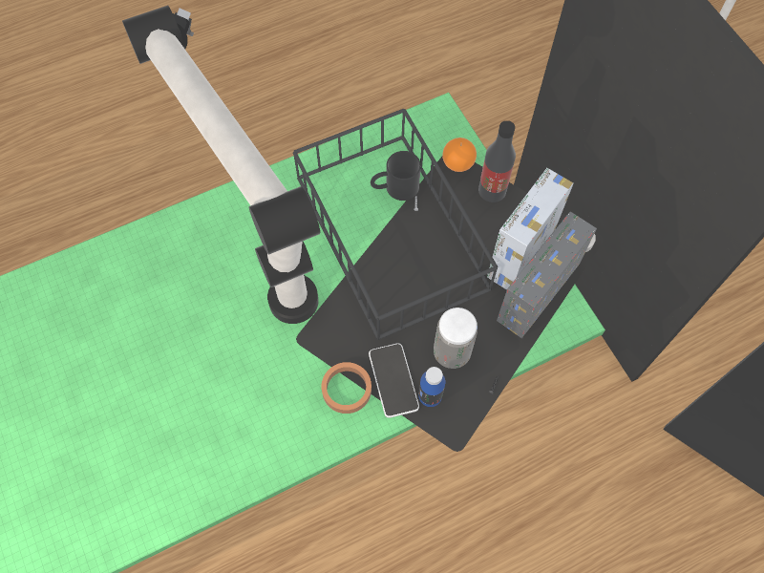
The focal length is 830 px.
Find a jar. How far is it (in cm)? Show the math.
Position in the image: (455, 337)
Endpoints: (435, 334), (474, 341)
Size in pixels = sqrt((474 - 435)**2 + (341 - 334)**2) = 40 px
True size ~ 7.1 cm
Depth = focal length * true size / size in pixels = 830 * 7.1 / 40 = 147.3 cm
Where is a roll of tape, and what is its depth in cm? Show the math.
Position in the image: (338, 370)
Endpoints: (346, 362), (346, 413)
Size in pixels = 413 - 362 = 51 px
True size ~ 9.9 cm
Depth = focal length * true size / size in pixels = 830 * 9.9 / 51 = 161.1 cm
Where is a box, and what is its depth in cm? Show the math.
Position in the image: (545, 274)
Endpoints: (504, 326), (586, 221)
Size in pixels = sqrt((586 - 504)**2 + (326 - 221)**2) = 133 px
True size ~ 25.7 cm
Depth = focal length * true size / size in pixels = 830 * 25.7 / 133 = 160.4 cm
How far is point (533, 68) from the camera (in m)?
2.80
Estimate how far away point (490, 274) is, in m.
1.68
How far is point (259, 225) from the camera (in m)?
1.19
